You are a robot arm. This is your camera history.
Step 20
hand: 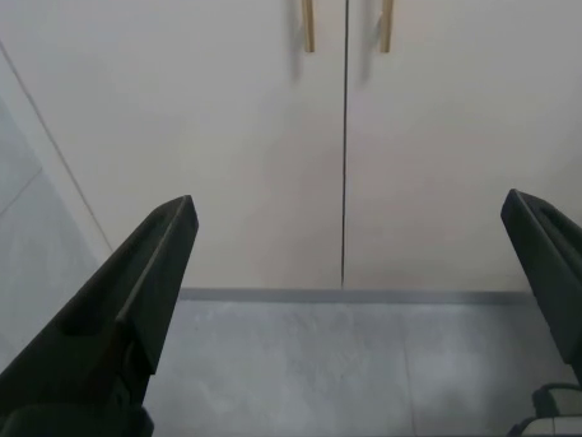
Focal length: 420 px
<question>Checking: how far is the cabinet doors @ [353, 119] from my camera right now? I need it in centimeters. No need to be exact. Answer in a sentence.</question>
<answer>I'd estimate 54 cm.</answer>
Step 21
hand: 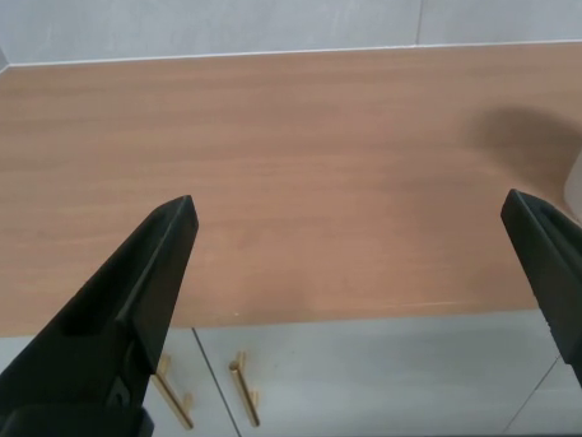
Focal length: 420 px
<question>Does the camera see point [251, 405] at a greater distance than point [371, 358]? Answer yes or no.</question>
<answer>Yes</answer>
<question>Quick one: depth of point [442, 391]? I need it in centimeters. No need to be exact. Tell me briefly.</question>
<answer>About 50 cm.</answer>
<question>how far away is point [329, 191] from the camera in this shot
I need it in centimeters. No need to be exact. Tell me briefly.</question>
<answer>48 cm or so.</answer>
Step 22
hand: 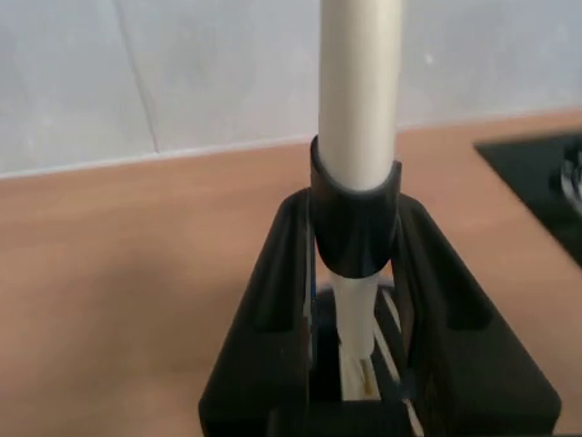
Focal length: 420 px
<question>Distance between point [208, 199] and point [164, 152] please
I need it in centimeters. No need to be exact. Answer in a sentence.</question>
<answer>I'd say 13 cm.</answer>
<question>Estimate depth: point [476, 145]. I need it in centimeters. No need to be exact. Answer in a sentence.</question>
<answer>I'd say 68 cm.</answer>
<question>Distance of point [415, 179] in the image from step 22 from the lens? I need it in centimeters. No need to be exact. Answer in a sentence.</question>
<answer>It's 61 cm away.</answer>
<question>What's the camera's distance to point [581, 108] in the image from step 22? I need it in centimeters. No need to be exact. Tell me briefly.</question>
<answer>77 cm from the camera.</answer>
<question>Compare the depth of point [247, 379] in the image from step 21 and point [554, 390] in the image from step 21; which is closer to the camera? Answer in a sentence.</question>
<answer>Point [247, 379] in the image from step 21 is nearer.</answer>
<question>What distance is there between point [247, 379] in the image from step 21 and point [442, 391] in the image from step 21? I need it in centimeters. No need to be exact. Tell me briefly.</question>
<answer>roughly 25 cm</answer>
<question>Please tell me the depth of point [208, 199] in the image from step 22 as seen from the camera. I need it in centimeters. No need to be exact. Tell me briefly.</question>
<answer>57 cm.</answer>
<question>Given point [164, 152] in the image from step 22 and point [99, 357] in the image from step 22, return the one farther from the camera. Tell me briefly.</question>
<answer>point [164, 152] in the image from step 22</answer>
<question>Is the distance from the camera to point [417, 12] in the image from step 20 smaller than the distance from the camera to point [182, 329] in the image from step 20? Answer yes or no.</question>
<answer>Yes</answer>
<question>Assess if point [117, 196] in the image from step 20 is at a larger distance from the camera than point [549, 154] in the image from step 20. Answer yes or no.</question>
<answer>Yes</answer>
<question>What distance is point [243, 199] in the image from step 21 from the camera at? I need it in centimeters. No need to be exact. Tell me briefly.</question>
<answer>Roughly 48 cm.</answer>
